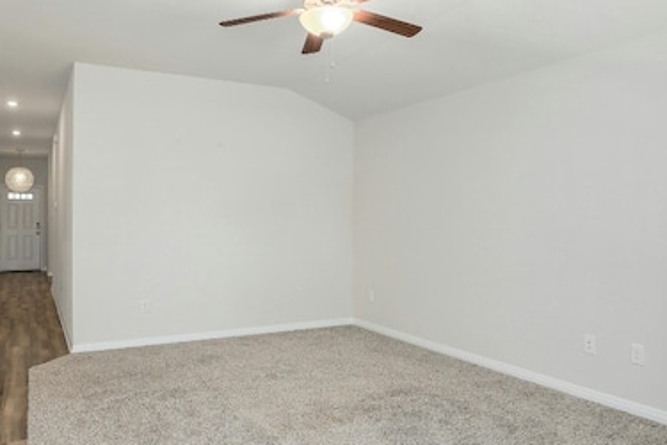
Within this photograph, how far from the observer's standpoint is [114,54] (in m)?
4.46

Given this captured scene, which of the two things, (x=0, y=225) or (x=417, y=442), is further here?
(x=0, y=225)

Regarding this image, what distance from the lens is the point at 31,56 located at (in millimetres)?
4440

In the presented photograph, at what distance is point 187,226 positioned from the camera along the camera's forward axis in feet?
17.0

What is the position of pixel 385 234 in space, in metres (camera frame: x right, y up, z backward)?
(0.54, -0.14, -5.79)

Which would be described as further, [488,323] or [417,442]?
[488,323]

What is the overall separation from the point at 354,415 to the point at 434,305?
2.12 meters

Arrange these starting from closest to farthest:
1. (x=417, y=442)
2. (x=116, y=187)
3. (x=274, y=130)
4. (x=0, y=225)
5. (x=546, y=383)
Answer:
(x=417, y=442) → (x=546, y=383) → (x=116, y=187) → (x=274, y=130) → (x=0, y=225)

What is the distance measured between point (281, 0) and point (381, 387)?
9.14 ft

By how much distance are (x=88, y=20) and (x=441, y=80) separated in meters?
2.95

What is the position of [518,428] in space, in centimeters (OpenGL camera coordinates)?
(109, -124, -316)

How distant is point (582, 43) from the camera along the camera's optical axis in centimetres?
386

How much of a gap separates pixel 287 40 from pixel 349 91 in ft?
4.24

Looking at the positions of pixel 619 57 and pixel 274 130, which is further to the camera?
pixel 274 130

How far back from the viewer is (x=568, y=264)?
4027 mm

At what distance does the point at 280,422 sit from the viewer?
10.00 feet

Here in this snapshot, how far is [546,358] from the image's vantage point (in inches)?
162

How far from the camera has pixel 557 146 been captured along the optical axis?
416cm

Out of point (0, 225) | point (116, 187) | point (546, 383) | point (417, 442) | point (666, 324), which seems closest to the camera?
point (417, 442)

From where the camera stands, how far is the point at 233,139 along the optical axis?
18.0 feet

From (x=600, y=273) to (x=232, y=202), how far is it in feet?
11.1

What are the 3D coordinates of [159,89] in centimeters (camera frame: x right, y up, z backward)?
(-173, 130, -507)

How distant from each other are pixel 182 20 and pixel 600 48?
2.92 meters
